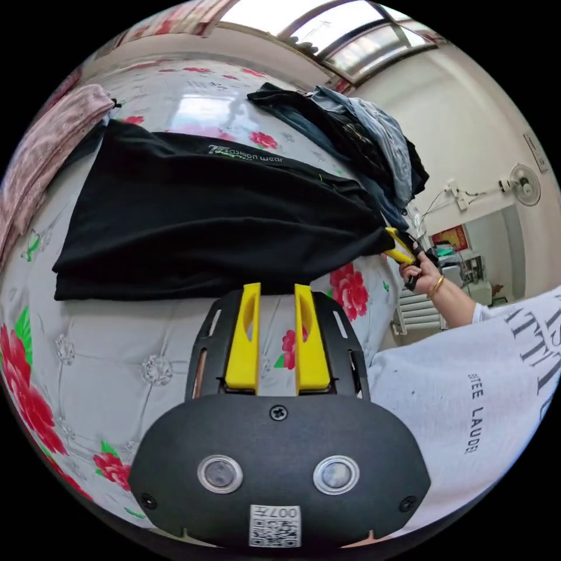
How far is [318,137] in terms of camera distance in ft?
1.47

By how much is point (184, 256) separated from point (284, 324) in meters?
0.15

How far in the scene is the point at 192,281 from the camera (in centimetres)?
16.1

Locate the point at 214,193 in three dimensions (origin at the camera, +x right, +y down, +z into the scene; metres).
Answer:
(-0.096, -0.127, 0.199)

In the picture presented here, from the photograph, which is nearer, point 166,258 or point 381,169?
point 166,258

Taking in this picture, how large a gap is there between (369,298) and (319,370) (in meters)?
0.36

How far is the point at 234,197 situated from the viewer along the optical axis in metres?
0.21

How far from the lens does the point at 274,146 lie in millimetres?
327

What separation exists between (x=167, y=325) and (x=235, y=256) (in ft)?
0.36

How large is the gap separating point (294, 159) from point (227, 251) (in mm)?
302

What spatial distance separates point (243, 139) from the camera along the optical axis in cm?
27.6

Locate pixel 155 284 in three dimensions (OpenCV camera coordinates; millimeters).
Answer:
(-132, 0, 141)

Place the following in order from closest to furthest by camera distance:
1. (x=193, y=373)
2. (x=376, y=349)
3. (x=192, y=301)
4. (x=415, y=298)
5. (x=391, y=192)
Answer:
1. (x=193, y=373)
2. (x=192, y=301)
3. (x=376, y=349)
4. (x=391, y=192)
5. (x=415, y=298)

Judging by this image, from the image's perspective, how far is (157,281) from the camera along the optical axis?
143 mm

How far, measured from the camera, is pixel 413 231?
1138 mm

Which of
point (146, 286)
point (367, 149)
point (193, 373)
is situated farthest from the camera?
point (367, 149)

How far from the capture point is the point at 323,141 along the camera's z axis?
458 mm

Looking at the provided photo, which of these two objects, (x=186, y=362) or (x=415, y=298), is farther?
(x=415, y=298)

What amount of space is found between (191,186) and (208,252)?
112 millimetres

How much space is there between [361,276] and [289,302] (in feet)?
0.74

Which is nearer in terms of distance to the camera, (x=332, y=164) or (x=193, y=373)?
(x=193, y=373)

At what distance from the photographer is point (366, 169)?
0.53 m

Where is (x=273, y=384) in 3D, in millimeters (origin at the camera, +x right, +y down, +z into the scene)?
(-12, 132, 193)
